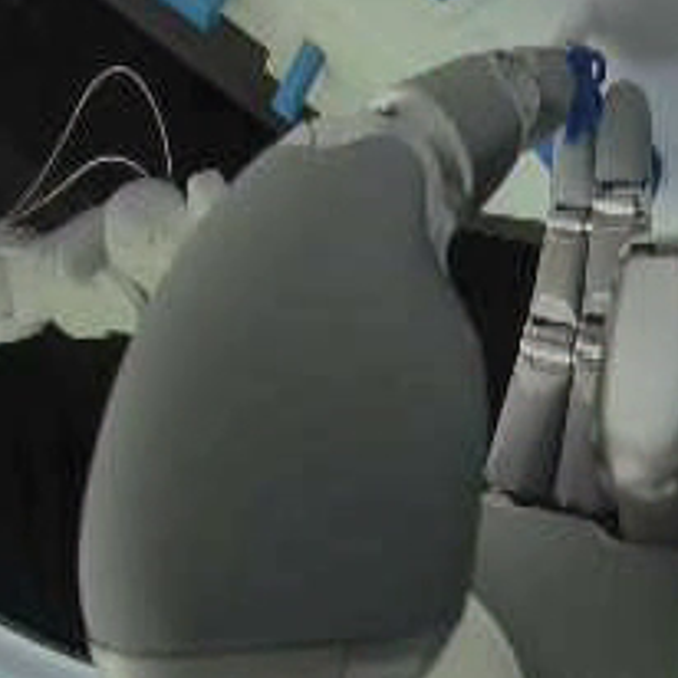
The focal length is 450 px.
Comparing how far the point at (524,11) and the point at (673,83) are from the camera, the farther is the point at (524,11).
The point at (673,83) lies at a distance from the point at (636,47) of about 1.7 centimetres.
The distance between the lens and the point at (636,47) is 10.5 centimetres.
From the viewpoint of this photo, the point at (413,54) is 20.2 centimetres away.
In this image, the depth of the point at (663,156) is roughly 14.1 centimetres.
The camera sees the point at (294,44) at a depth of 28.2 centimetres.
